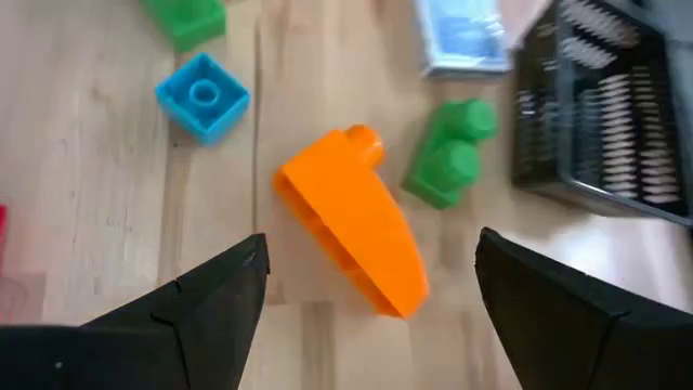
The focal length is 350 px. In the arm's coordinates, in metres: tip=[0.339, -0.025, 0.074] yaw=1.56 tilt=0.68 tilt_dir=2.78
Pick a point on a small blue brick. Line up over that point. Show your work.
Small blue brick: pixel (203, 98)
Where the gripper would land: (316, 267)
Offset right in the image ~ -0.066 m
Offset up in the image ~ 0.081 m
Image right, in the arm's axes = (cos(yaw), sin(yaw)) = (cos(1.56), sin(1.56)) = (0.011, 1.000)
Image up, in the arm's axes = (-sin(yaw), cos(yaw)) = (-1.000, 0.011)
Move = offset right * image right + offset up * image up = -0.066 * (0.011, 1.000) + 0.081 * (-1.000, 0.011) = (-0.082, -0.065) m
Goal = tip + move = (0.339, -0.025) + (-0.082, -0.065) = (0.257, -0.090) m
Distance to move = sqrt((-0.082)**2 + (-0.065)**2) = 0.105 m
Lined up before the move (within 0.02 m)? 0.105 >= 0.02, so no
